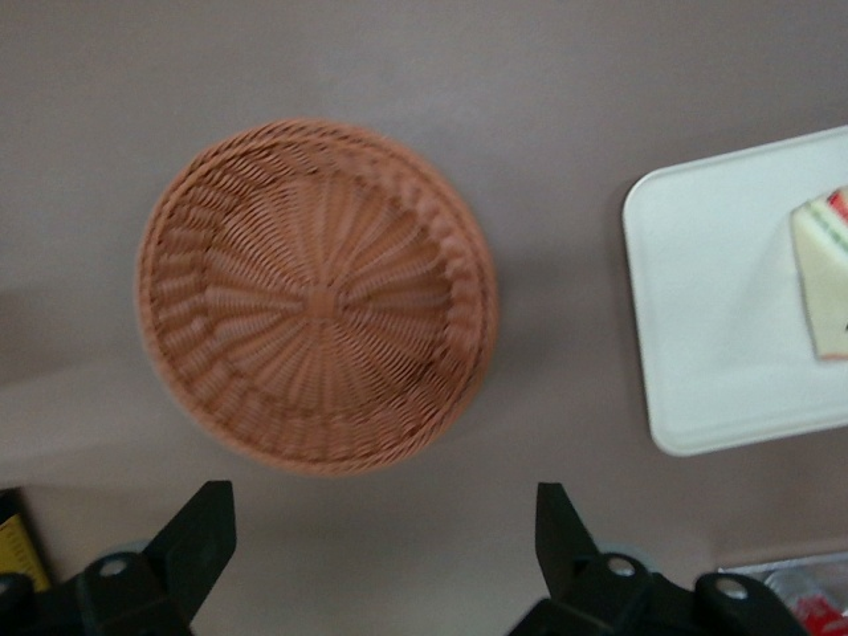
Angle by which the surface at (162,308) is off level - 59 deg
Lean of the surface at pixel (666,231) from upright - 89 deg
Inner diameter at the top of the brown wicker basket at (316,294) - 0.272 m
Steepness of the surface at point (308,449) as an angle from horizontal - 58 deg
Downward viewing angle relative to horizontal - 75 deg
